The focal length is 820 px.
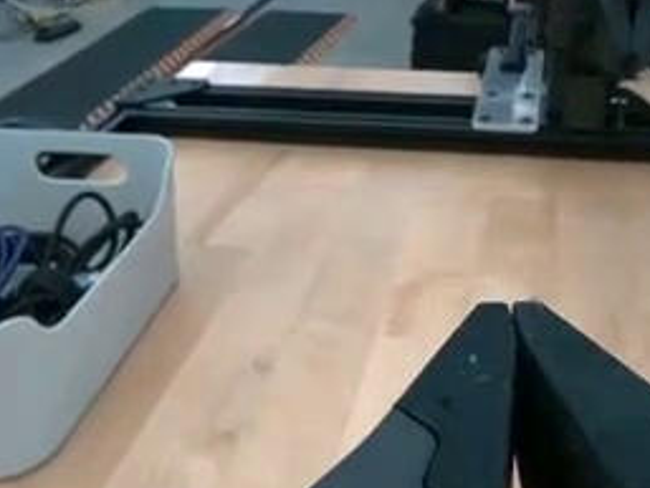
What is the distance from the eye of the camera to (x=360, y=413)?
0.395m

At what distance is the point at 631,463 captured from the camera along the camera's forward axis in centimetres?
6.2

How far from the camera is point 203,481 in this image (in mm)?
368

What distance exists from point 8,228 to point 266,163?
0.210 m

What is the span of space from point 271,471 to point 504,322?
289 millimetres

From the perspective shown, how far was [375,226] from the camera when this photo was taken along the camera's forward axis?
543mm

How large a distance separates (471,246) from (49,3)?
13.719 feet

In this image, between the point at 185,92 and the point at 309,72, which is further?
the point at 309,72

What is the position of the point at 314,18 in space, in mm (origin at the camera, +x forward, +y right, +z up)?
(3793, -38, 1043)

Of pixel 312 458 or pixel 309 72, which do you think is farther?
pixel 309 72

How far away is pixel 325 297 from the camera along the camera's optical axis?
1.570 feet

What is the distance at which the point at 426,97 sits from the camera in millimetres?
685

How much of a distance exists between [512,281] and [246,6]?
149.12 inches

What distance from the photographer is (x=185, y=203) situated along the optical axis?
59.1 cm

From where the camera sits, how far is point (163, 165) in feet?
1.554

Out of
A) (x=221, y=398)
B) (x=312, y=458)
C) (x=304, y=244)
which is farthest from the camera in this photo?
(x=304, y=244)

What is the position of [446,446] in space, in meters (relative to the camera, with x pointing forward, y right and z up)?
(0.067, 0.010, -0.016)

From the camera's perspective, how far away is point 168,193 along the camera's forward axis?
1.527ft

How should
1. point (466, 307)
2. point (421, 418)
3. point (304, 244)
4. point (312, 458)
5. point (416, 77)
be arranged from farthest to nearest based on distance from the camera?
point (416, 77), point (304, 244), point (466, 307), point (312, 458), point (421, 418)

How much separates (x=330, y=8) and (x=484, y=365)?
13.117ft

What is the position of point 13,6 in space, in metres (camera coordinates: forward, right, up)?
(4.080, -1.471, 1.141)

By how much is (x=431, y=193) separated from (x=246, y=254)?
0.456ft

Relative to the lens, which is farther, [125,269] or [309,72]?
[309,72]
